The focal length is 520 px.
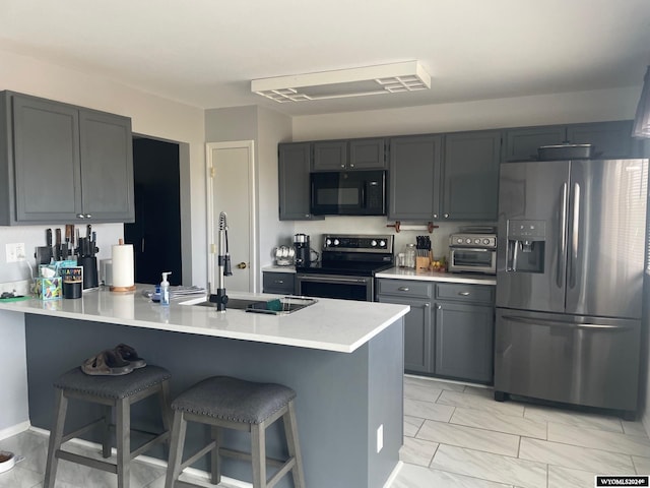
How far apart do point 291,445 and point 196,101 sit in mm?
3263

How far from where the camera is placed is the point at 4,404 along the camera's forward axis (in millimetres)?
3199

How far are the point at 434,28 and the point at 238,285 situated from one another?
2.99m

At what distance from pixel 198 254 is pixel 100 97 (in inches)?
65.5

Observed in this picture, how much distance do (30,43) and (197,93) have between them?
4.60ft

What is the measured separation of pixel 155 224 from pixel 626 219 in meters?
4.19

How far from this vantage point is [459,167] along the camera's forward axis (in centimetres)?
435

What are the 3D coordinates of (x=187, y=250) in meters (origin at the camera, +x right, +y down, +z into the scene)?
(-1.29, 0.06, 4.81)

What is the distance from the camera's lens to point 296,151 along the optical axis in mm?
4984

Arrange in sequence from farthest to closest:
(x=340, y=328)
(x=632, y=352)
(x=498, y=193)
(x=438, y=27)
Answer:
1. (x=498, y=193)
2. (x=632, y=352)
3. (x=438, y=27)
4. (x=340, y=328)

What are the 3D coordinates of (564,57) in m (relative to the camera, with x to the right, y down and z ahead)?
(1.53, -1.19, 3.30)

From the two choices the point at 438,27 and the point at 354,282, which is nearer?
the point at 438,27

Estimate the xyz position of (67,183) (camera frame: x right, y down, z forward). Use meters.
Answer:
(-1.60, -0.38, 3.20)

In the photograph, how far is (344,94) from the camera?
4.12 metres

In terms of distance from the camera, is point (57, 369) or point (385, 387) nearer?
point (385, 387)

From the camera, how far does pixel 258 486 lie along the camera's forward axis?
2068 millimetres

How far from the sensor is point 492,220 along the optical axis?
4.21m

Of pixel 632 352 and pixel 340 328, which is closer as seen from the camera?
pixel 340 328

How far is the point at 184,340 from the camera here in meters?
2.73

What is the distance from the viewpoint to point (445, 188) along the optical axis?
443 cm

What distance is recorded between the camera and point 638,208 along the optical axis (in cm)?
335

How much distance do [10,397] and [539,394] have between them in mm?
3532

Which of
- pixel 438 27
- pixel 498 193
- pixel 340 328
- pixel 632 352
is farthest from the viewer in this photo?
pixel 498 193
